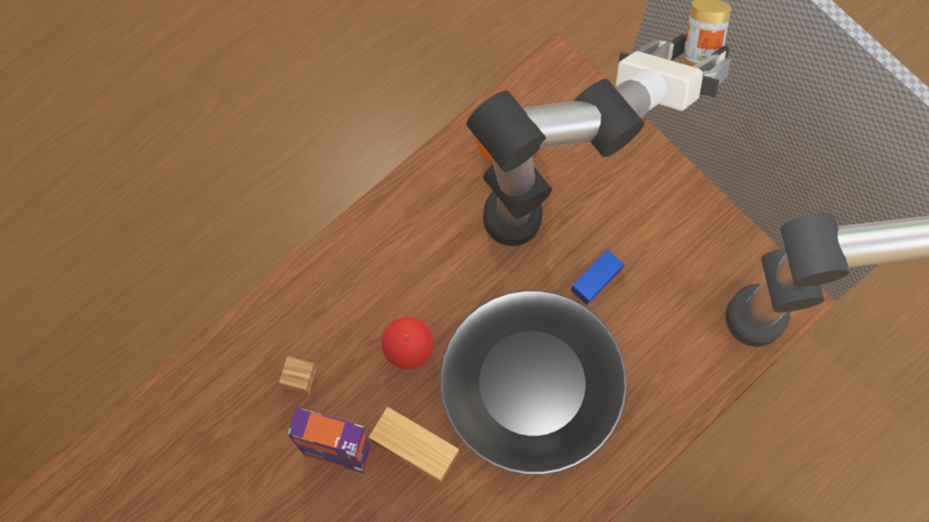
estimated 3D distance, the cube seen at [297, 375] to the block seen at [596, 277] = 41cm.
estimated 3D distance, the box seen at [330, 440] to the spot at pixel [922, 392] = 148cm.
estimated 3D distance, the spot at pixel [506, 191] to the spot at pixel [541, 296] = 19cm.
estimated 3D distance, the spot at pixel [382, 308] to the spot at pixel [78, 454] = 43cm.
